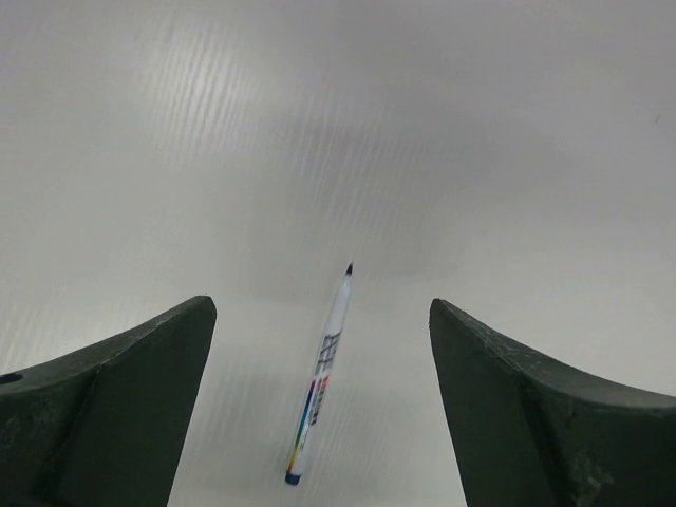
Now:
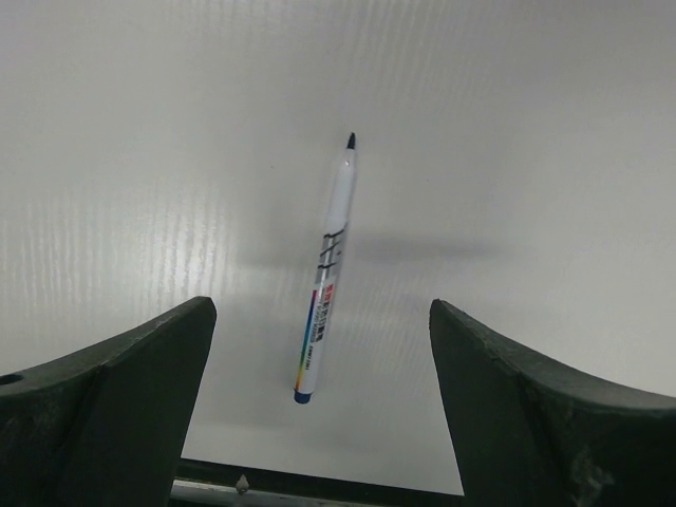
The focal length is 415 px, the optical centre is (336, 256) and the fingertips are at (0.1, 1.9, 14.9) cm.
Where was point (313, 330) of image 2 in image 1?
[309, 414]
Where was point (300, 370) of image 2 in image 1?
[294, 452]
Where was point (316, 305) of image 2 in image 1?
[313, 393]
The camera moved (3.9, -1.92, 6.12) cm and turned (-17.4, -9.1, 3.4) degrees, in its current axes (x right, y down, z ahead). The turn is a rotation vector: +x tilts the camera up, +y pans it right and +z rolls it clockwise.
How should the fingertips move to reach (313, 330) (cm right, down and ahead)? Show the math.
Same point in image 1: (309, 414)
Lens distortion: small
Corrected for the turn = (309, 414) rotated by (17.4, 9.1, -3.4) degrees = (380, 280)
Disparity in x = 380 − 313 = 67 px
Pixels from centre = 380 − 336 = 44 px
Depth = (focal length × move right − pixels from centre × move ahead) ÷ disparity = (415 × 3.9 − 44 × 6.12) ÷ 67 = (1618.5 − 269.28) ÷ 67 = 1349.22 ÷ 67 = 20.1 cm
Right of the camera = (x − centre x) × depth ÷ focal length = (313 − 336) × 20.1 ÷ 415 = -1.1 cm
Down from the camera = (y − centre y) × depth ÷ focal length = (330 − 256) × 20.1 ÷ 415 = 3.6 cm
Offset = (right, down, depth) − fingertips = (-1.1, 3.6, 20.1) − (0.1, 1.9, 14.9) = (-1.2, 1.7, 5.2) cm
Between the fingers? no
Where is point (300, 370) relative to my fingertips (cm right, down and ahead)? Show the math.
Same point in image 1: (294, 452)
Lens distortion: small
Corrected for the turn = (294, 452) rotated by (17.4, 9.1, -3.4) degrees = (368, 313)
Disparity in x = 368 − 300 = 68 px
Pixels from centre = 368 − 336 = 32 px
Depth = (focal length × move right − pixels from centre × move ahead) ÷ disparity = (415 × 3.9 − 32 × 6.12) ÷ 68 = (1618.5 − 195.84) ÷ 68 = 1422.66 ÷ 68 = 20.9 cm
Right of the camera = (x − centre x) × depth ÷ focal length = (300 − 336) × 20.9 ÷ 415 = -1.8 cm
Down from the camera = (y − centre y) × depth ÷ focal length = (370 − 256) × 20.9 ÷ 415 = 5.7 cm
Offset = (right, down, depth) − fingertips = (-1.8, 5.7, 20.9) − (0.1, 1.9, 14.9) = (-1.9, 3.8, 6.0) cm
Between the fingers? no
